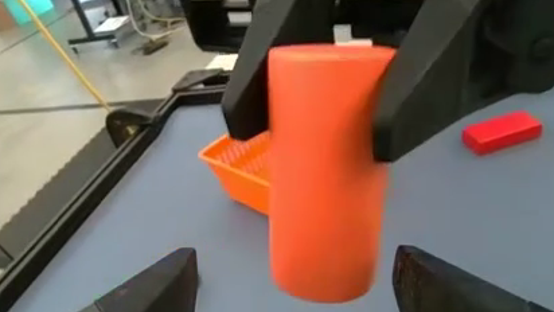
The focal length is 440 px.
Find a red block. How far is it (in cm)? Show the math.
Pixel: (512, 128)
Opposite edges: (465, 143), (538, 121)
Size in the image = √((538 − 465)² + (143 − 121)²) = 76 px
Physical size ≈ 6.5 cm
Distance from the camera = focal length × physical size / size in the image = 440 × 6.5 / 76 = 37.6 cm
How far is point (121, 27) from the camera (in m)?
4.246
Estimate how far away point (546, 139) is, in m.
0.387
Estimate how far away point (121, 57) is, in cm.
393.2
